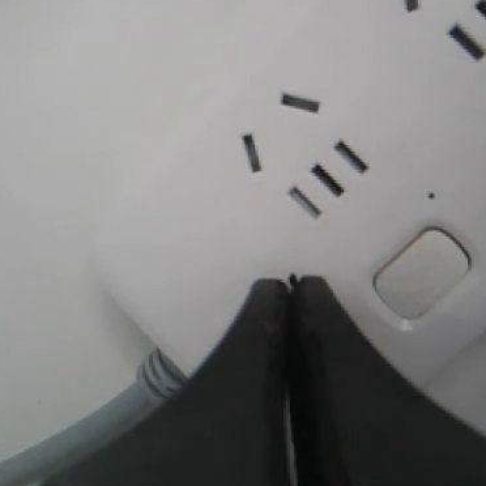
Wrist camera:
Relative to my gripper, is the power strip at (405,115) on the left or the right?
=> right
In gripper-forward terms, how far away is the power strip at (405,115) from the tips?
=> 0.010m
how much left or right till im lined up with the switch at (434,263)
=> right by 0.025m
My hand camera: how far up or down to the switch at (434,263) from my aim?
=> up by 0.017m
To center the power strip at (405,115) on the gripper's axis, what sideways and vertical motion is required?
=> right by 0.020m, up by 0.043m
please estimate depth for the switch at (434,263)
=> 0.116m
